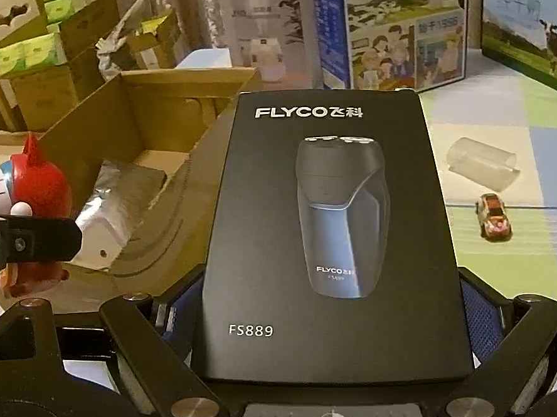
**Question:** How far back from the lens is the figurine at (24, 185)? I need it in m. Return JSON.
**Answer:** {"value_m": 0.177}

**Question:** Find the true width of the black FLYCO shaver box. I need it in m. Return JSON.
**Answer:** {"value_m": 0.069}

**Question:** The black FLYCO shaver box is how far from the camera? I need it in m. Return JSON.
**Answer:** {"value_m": 0.127}

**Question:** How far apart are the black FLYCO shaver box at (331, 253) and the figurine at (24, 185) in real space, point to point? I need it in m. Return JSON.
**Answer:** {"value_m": 0.147}

